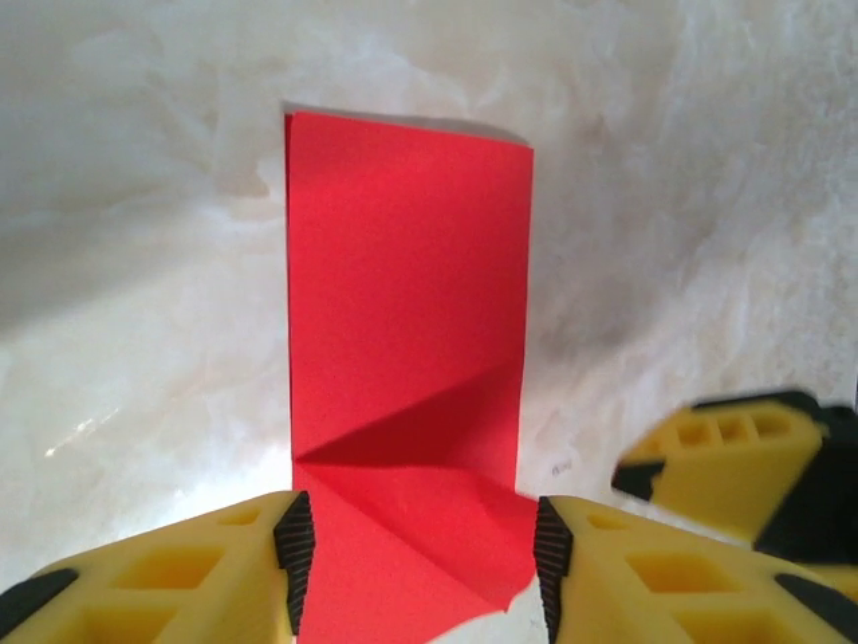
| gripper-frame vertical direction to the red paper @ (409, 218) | Up. |
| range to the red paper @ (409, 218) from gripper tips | 10.8 centimetres. |
